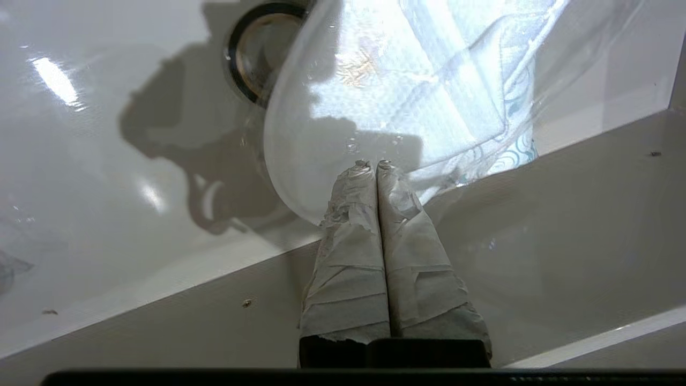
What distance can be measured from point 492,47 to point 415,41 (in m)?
0.04

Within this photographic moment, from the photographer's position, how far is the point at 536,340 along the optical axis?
0.19 m

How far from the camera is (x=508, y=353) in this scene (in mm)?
191

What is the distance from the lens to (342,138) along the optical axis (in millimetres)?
187

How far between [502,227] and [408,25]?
0.546ft

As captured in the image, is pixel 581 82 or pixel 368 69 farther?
pixel 581 82

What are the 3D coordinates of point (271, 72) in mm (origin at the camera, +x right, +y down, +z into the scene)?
(-46, -77, 219)

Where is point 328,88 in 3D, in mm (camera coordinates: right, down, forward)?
(-8, -52, 172)

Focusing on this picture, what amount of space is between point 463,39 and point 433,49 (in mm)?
14

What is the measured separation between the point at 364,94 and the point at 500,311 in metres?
0.15

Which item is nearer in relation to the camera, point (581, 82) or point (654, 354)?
point (654, 354)

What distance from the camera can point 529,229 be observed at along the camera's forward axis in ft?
0.80

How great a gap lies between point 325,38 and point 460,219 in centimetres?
17.5

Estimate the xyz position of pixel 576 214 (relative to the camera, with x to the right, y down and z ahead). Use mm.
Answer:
(162, 15, 237)

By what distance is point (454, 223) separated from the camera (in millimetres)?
269

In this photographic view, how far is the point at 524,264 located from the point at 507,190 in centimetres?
7.0

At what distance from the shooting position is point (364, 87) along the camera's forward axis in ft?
0.56

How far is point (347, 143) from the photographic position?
7.42 inches

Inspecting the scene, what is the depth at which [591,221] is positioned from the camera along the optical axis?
23.0 cm

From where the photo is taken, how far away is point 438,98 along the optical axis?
0.551 ft
